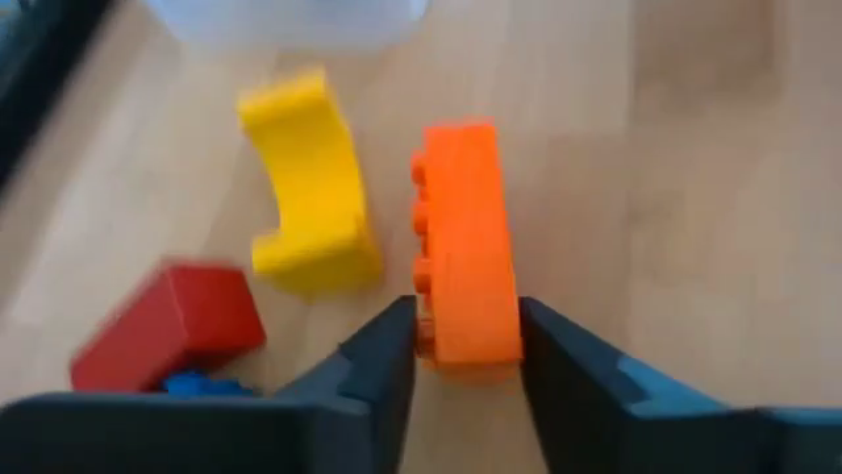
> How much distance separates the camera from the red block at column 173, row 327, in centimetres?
11.7 cm
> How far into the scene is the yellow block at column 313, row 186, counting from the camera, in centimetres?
13.8 cm
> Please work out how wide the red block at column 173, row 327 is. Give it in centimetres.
2.8 cm
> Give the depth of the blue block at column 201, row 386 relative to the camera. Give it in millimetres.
111 mm
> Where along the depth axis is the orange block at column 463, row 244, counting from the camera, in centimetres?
9.8 cm
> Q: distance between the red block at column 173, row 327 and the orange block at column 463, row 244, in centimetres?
8.4 cm
